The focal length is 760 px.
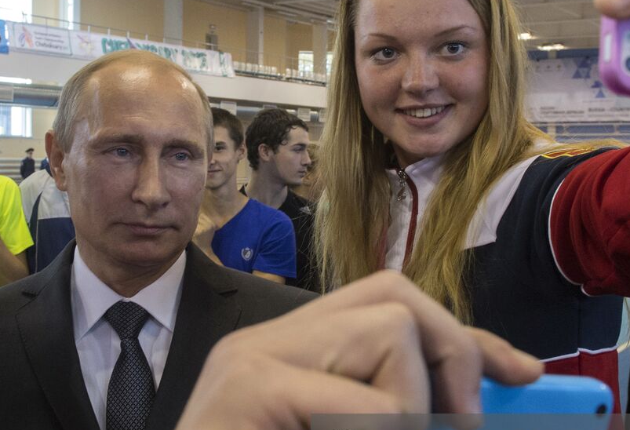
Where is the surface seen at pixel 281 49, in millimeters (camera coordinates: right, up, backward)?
(-995, 4877, -22201)

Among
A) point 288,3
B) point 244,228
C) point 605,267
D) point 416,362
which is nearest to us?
point 416,362

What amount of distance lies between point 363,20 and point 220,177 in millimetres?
2701

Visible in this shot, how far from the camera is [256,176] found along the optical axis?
514 cm

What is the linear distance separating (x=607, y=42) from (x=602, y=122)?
13338 millimetres

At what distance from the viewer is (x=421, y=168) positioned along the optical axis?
1.47 meters

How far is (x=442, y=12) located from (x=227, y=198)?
2.86 meters

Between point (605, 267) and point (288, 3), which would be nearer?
point (605, 267)

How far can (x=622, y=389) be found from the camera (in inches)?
184

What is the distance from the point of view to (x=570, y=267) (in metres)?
1.13

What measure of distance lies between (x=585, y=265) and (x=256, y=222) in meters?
3.02

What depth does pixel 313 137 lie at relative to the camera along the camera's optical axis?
58.8 feet

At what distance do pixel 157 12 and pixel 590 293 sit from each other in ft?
62.5

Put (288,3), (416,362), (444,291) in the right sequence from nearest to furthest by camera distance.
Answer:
(416,362)
(444,291)
(288,3)

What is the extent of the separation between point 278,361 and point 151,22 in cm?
1937

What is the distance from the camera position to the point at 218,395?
1.62 ft

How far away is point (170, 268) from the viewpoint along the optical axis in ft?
5.32

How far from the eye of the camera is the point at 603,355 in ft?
4.09

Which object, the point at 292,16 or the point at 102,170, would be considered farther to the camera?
the point at 292,16

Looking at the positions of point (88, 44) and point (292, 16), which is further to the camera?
point (292, 16)

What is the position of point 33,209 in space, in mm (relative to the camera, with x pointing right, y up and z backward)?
(-1588, 33, -4252)

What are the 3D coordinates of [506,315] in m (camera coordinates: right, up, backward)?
(0.31, -0.16, -1.23)

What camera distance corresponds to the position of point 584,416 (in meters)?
0.59
